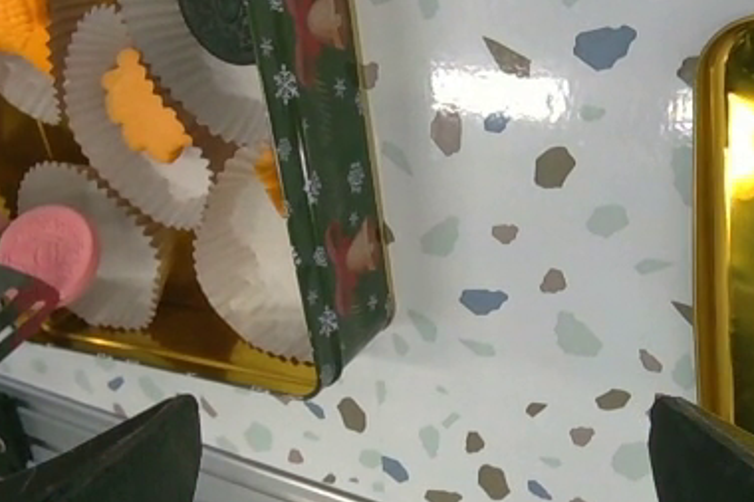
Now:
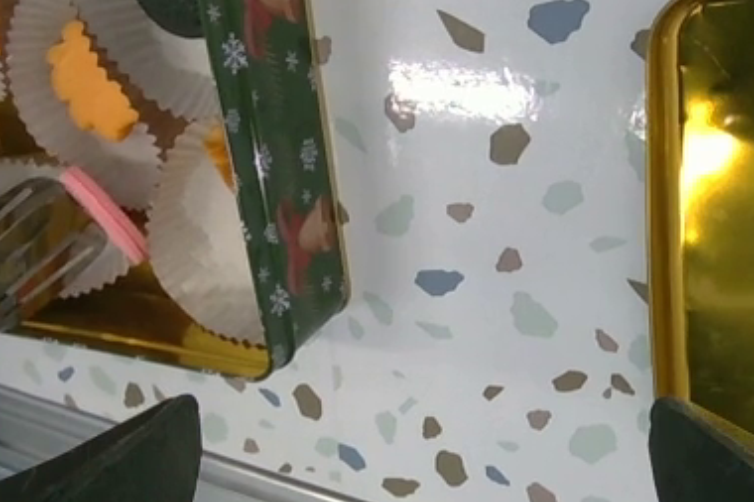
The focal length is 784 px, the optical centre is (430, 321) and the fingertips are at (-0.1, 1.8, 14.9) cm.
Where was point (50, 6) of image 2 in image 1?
[106, 34]
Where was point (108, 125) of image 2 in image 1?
[159, 148]
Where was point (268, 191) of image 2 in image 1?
[317, 216]
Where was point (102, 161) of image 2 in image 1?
[153, 181]
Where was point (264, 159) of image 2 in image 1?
[314, 185]
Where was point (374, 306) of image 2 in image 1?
[418, 324]
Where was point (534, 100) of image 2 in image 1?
[580, 125]
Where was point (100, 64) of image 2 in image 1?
[155, 92]
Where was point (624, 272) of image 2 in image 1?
[669, 294]
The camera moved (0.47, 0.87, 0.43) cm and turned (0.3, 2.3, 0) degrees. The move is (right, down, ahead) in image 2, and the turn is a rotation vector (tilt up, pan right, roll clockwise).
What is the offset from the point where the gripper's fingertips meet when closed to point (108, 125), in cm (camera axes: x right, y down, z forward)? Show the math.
Match in image 1: (159, 148)
Lens distortion: small
Without the rotation = (159, 148) rotated by (-0.3, -2.3, 0) degrees = (124, 150)
Shift in y = 150 - 125 = 25 px
Pixels from centre = 150 - 321 = -171 px
Depth = (focal length * move down - pixels from centre * move ahead) / shift = (784 * 0.87 - (-171) * 0.43) / 25 = (682.08 - (-73.53)) / 25 = 755.61 / 25 = 30.2 cm
Right of the camera = (x - centre x) * depth / focal length = (108 - 430) * 30.2 / 784 = -12.4 cm
Down from the camera = (y - centre y) * depth / focal length = (125 - 321) * 30.2 / 784 = -7.5 cm
From the fingertips = (right, down, depth) - fingertips = (-12.4, -7.5, 30.2) - (-0.1, 1.8, 14.9) = (-12.3, -9.3, 15.3) cm
Would the fingertips close on that exact spot? no
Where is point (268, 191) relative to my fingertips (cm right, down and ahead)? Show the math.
Match in image 1: (317, 216)
Lens distortion: small
Without the rotation = (317, 216) rotated by (-0.3, -2.3, 0) degrees = (285, 219)
Shift in y = 219 - 191 = 28 px
Pixels from centre = 219 - 321 = -102 px
Depth = (focal length * move down - pixels from centre * move ahead) / shift = (784 * 0.87 - (-102) * 0.43) / 28 = (682.08 - (-43.86)) / 28 = 725.94 / 28 = 25.9 cm
Right of the camera = (x - centre x) * depth / focal length = (268 - 430) * 25.9 / 784 = -5.4 cm
Down from the camera = (y - centre y) * depth / focal length = (191 - 321) * 25.9 / 784 = -4.3 cm
From the fingertips = (right, down, depth) - fingertips = (-5.4, -4.3, 25.9) - (-0.1, 1.8, 14.9) = (-5.3, -6.1, 11.0) cm
Would the fingertips close on that exact spot? no
